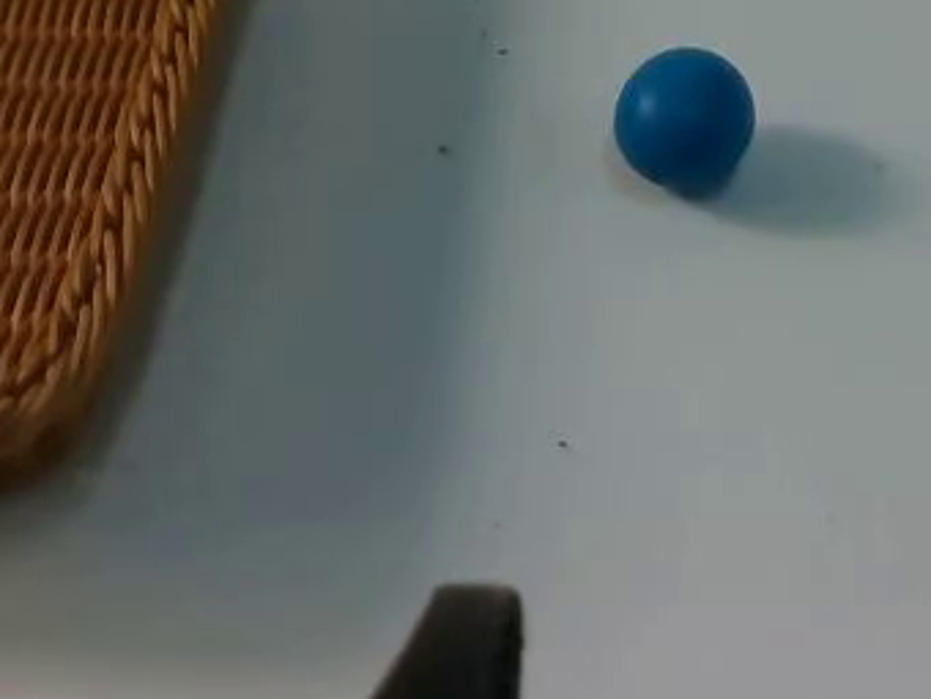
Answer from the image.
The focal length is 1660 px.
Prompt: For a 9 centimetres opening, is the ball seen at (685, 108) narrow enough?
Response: yes

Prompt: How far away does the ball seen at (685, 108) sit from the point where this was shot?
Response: Looks like 49.7 centimetres.

